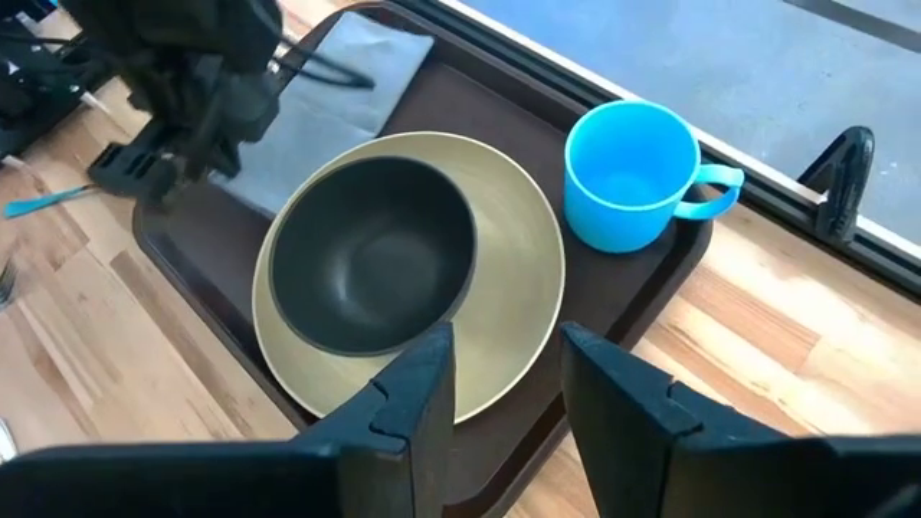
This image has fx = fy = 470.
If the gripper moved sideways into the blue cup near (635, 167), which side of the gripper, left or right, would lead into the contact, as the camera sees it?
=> right
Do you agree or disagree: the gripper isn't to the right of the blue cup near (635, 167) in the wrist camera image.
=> agree
